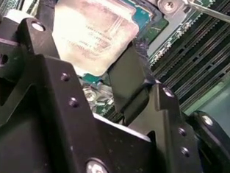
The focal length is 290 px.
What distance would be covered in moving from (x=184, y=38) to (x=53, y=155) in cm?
11.4

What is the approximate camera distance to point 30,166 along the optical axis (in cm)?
6.4

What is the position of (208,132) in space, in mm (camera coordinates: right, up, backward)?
(34, -17, -117)

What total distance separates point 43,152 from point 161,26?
10.7cm

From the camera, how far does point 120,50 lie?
151 mm

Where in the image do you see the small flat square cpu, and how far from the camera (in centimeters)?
(96, 17), 13.7 centimeters

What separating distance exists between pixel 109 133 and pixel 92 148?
0.019 m

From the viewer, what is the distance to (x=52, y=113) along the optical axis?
2.84 inches

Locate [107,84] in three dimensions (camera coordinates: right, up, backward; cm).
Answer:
(-0.5, 0.1, -17.5)

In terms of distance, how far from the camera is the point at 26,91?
8.7 centimetres

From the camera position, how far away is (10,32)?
0.101 m

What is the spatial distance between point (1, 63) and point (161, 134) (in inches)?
2.33

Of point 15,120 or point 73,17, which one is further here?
point 73,17

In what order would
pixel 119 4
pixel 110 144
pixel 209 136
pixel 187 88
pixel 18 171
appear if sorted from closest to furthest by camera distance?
pixel 18 171 < pixel 110 144 < pixel 209 136 < pixel 119 4 < pixel 187 88

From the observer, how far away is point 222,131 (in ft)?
0.403

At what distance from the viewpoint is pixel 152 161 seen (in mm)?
90

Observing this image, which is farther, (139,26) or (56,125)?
(139,26)

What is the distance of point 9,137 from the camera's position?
0.216ft
